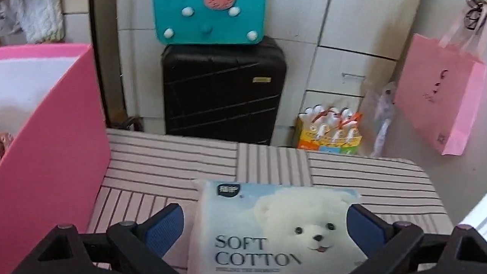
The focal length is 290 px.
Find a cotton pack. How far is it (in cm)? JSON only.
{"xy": [253, 233], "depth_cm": 18.7}
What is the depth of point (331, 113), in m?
1.102
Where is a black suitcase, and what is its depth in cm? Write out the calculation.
Position in the image: (221, 92)
Endpoints: (164, 96), (282, 89)
Span in the image = sqrt((282 - 164)^2 + (96 - 89)^2) = 118 px
Physical span: about 33.4 cm
Depth = focal length * physical span / span in the image = 290 * 33.4 / 118 = 82.1 cm
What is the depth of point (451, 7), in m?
0.678
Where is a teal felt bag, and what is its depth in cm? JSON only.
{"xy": [200, 3], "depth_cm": 64.4}
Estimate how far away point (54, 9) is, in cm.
77.5
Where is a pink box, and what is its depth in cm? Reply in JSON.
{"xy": [35, 92], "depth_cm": 17.9}
